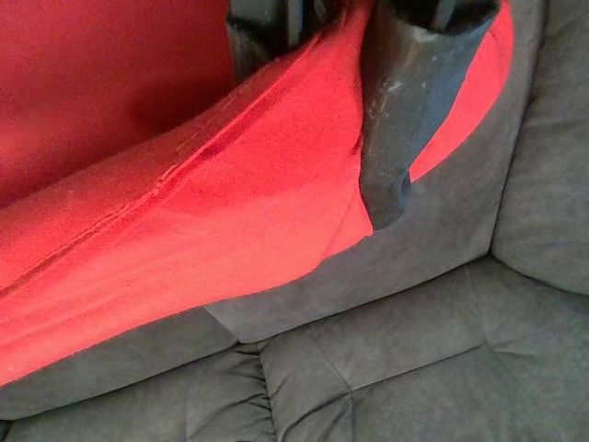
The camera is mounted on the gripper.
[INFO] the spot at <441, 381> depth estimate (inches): 22
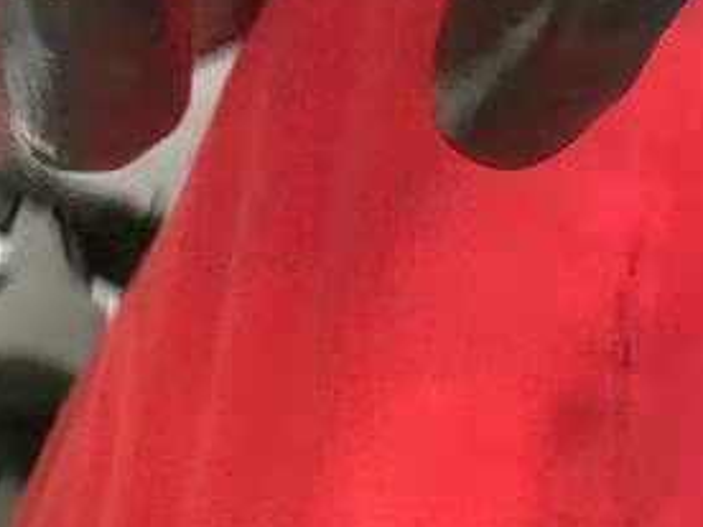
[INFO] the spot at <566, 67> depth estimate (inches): 3
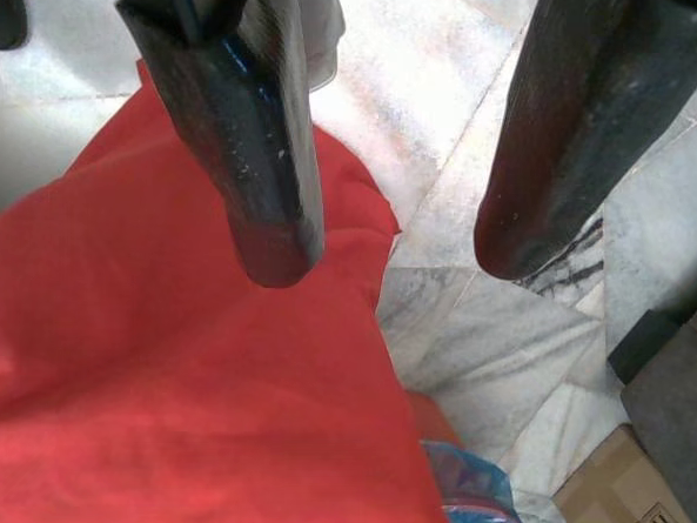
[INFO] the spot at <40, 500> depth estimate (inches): 8
